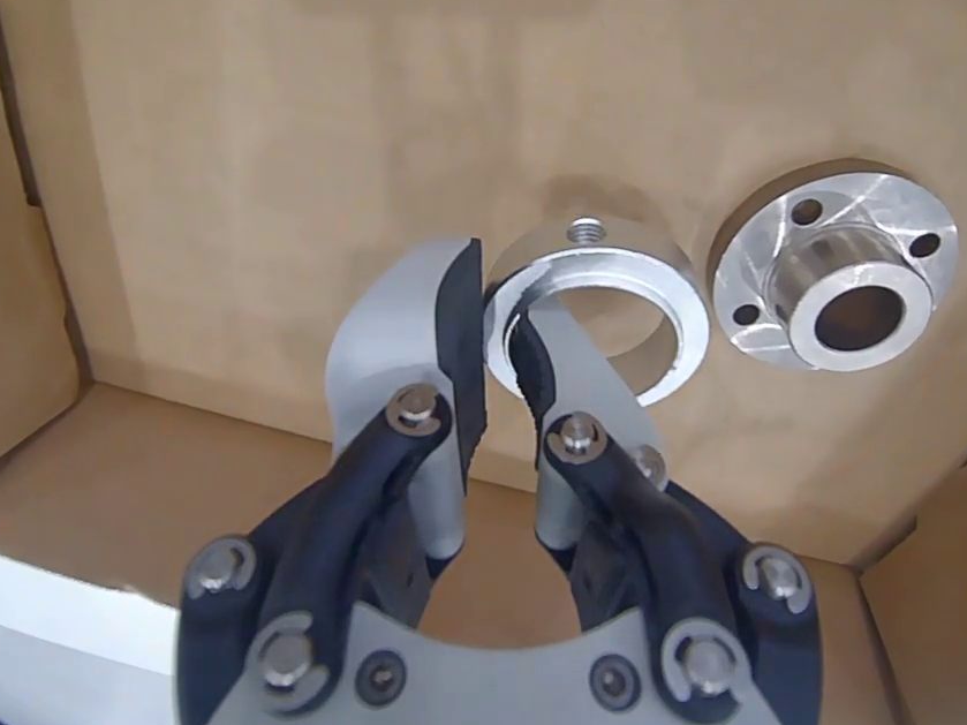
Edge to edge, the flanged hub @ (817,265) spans 2.3 inches.
